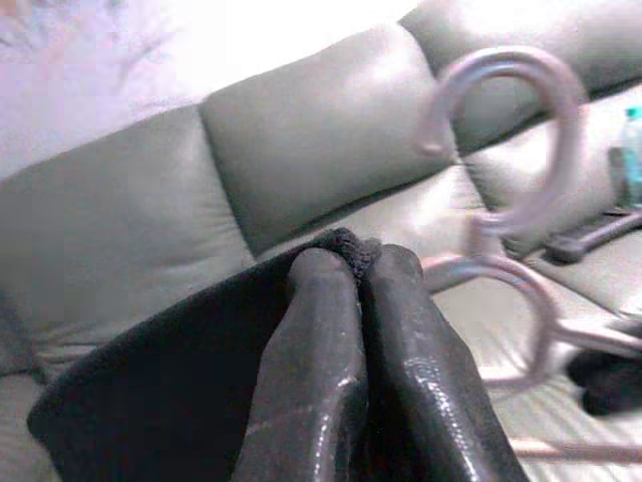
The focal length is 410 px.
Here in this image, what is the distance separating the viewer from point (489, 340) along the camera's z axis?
0.689 m

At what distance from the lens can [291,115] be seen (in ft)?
2.853

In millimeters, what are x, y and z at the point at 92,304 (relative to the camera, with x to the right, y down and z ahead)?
(-479, 136, 839)

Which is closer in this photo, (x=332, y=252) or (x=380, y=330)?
(x=380, y=330)

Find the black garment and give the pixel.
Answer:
(151, 402)

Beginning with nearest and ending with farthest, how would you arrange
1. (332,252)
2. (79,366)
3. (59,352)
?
(332,252) → (79,366) → (59,352)

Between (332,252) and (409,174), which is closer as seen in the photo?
(332,252)

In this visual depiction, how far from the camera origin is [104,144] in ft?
2.835

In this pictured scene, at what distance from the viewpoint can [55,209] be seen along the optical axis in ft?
2.737

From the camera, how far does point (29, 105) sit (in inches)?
38.89

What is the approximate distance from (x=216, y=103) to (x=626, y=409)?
0.894m

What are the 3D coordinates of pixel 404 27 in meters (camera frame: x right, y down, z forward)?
(0.190, -0.493, 0.941)

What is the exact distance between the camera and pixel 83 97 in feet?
3.253

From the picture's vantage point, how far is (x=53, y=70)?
0.964m

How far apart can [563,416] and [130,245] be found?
80.6 centimetres

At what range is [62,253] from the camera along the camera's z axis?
2.725 feet

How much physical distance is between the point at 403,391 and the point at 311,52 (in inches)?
39.68

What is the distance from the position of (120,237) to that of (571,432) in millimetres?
835
